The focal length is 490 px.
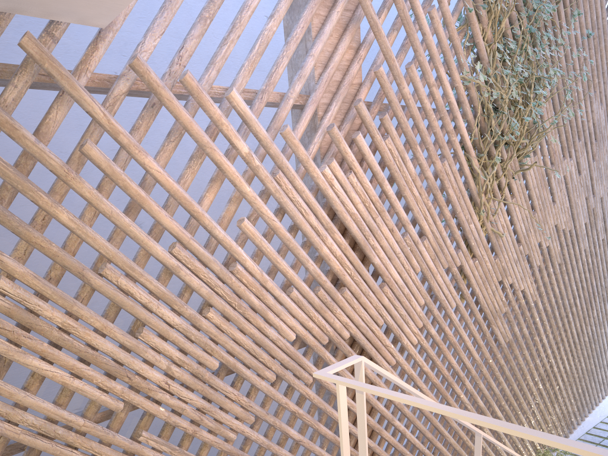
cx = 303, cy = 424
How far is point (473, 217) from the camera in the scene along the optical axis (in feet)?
7.70

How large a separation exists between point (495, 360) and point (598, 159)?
1.72 meters

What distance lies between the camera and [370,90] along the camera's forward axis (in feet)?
11.6

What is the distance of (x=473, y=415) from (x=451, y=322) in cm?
192

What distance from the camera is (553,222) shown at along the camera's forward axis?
307 cm

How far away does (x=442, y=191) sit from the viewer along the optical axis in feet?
7.24

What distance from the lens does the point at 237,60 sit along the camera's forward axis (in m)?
2.86

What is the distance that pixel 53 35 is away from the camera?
102cm

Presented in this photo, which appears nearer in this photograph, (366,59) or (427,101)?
(427,101)

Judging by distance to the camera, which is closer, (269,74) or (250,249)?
(269,74)

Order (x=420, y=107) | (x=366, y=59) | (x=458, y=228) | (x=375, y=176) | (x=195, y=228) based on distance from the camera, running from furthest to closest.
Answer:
(x=366, y=59) → (x=458, y=228) → (x=420, y=107) → (x=375, y=176) → (x=195, y=228)

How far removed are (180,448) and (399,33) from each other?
3760 millimetres

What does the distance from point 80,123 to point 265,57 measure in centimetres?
125

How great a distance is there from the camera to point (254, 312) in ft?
4.96

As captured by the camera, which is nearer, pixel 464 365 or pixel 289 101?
pixel 289 101

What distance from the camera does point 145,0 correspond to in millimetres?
2483

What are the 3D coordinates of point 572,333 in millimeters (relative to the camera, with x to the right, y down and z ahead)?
(2155, -727, 3928)

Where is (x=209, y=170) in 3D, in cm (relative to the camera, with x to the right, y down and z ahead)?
(-56, -152, 292)

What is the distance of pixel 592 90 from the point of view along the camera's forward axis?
3052 millimetres

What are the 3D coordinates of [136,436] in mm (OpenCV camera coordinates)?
(-455, 32, 1331)

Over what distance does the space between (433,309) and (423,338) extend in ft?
0.49

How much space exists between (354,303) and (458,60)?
1140mm

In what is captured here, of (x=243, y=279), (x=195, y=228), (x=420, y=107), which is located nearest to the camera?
(x=195, y=228)
